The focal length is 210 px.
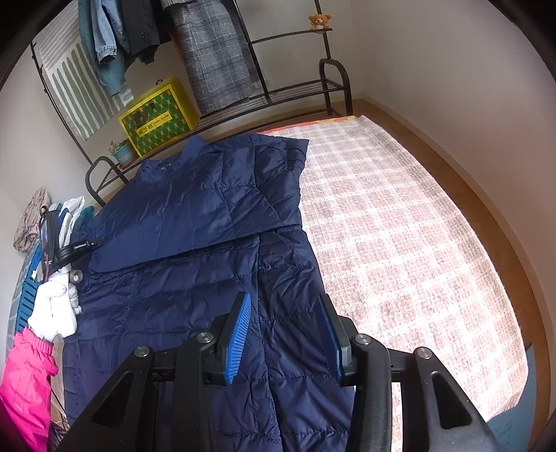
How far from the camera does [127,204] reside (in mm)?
410

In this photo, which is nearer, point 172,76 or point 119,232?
point 119,232

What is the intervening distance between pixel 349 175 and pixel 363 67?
4.370 ft

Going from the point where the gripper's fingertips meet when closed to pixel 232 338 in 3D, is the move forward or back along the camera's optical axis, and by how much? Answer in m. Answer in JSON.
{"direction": "back", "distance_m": 0.049}

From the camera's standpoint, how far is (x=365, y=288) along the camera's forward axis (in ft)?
0.682

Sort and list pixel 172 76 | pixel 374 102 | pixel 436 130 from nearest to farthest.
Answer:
pixel 436 130 → pixel 172 76 → pixel 374 102

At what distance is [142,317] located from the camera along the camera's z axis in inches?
8.22

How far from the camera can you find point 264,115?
121.8cm

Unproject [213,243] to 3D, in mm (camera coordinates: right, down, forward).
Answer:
(-80, 4, 249)

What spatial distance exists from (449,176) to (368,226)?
741 mm

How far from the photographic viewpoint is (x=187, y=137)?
853 mm

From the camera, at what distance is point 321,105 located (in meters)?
1.179

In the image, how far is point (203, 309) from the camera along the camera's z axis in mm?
199

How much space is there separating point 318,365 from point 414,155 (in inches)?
37.46

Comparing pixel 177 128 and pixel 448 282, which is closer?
pixel 448 282

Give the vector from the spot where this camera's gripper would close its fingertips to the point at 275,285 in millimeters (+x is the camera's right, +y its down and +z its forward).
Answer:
(-5, 5, 66)

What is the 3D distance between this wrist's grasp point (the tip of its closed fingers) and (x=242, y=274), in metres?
0.094

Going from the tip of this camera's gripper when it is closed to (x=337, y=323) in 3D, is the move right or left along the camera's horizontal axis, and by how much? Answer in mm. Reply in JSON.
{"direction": "right", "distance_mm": 25}

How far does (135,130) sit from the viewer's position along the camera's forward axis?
2.448 feet

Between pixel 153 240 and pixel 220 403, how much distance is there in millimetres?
243

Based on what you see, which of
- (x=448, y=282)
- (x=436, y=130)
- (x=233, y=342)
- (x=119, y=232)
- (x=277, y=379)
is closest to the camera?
(x=233, y=342)

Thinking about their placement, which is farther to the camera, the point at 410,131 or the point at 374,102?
the point at 374,102

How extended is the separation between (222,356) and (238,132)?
1.315 meters

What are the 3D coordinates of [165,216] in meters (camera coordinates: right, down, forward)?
(-0.181, -0.038, 0.303)

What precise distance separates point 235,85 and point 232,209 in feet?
2.322

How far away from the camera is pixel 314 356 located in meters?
0.153

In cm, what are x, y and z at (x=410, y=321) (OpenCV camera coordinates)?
(13.3, 8.2, 17.5)
